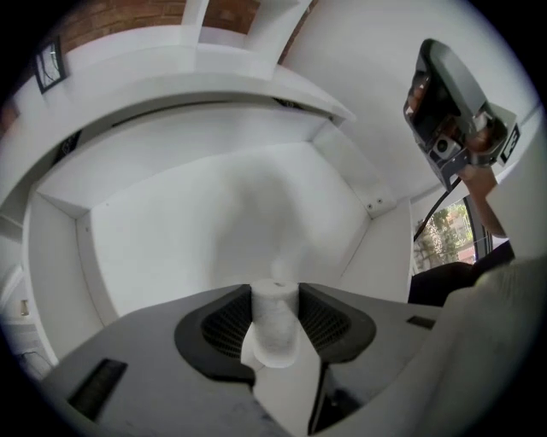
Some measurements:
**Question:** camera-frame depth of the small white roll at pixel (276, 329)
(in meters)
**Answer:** 0.079 meters

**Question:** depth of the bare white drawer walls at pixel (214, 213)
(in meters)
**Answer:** 0.145 meters

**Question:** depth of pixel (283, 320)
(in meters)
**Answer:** 0.080 meters

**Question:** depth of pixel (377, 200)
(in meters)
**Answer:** 0.256 meters

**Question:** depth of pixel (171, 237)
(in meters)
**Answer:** 0.116 meters

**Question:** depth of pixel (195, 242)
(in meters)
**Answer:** 0.127 meters

